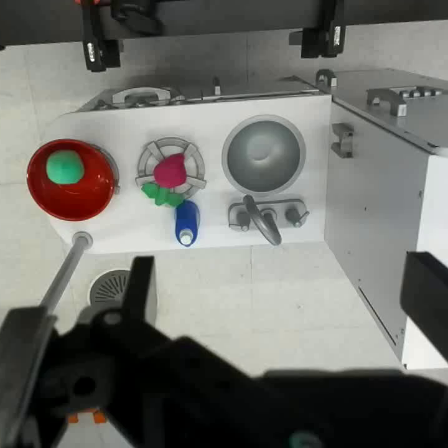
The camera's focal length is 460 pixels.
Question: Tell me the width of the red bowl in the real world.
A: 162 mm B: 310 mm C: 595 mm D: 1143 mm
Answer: A

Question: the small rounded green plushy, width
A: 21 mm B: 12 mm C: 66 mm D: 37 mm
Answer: C

